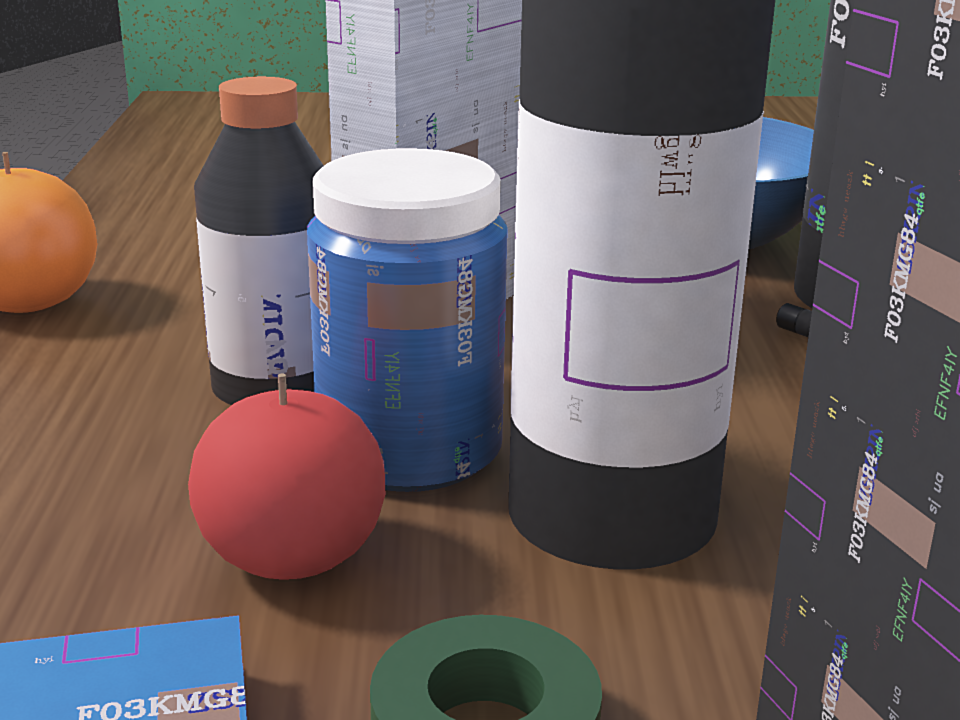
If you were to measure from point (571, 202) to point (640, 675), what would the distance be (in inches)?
5.64

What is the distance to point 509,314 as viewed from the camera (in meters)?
0.626

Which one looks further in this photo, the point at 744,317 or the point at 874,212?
the point at 744,317

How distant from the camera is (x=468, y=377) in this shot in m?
0.458

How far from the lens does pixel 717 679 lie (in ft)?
1.254

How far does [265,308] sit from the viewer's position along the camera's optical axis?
1.680ft

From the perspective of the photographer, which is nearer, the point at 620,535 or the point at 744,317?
the point at 620,535

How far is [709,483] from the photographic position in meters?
0.434

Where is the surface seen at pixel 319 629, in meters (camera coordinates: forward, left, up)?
(0.401, 0.050, -0.085)

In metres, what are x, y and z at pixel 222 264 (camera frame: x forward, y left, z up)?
(0.508, 0.102, 0.038)

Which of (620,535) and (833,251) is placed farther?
(620,535)

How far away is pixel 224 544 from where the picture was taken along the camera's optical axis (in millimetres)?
403

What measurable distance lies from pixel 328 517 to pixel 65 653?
0.282ft

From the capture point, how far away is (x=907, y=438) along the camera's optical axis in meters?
0.285

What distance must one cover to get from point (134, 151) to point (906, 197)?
2.249ft

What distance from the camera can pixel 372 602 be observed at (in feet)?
1.359

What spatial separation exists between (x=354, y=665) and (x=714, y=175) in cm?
18.2

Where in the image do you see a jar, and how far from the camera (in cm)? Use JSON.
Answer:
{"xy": [412, 307], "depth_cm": 43.7}
